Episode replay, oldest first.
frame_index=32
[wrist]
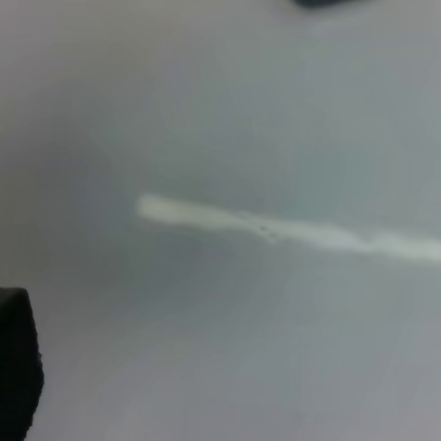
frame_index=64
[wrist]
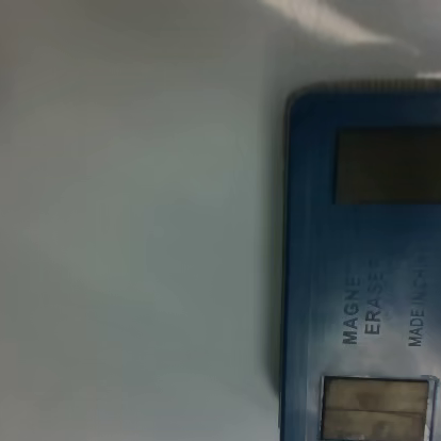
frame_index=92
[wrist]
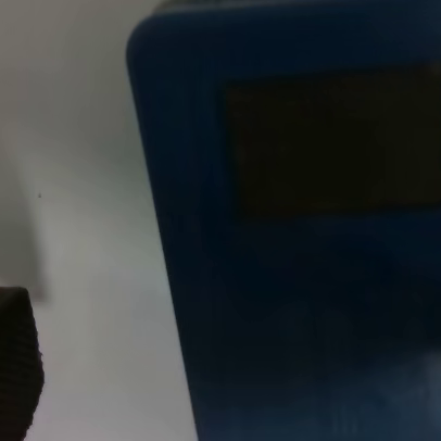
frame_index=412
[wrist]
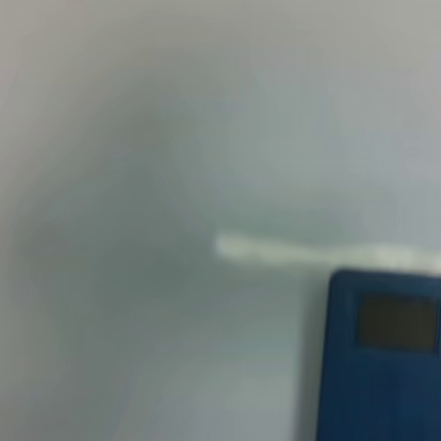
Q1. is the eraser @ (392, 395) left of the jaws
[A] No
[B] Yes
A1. A

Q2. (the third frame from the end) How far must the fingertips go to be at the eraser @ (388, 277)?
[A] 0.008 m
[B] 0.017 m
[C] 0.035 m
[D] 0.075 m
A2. D

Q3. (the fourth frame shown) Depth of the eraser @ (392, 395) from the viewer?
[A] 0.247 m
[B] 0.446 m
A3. A

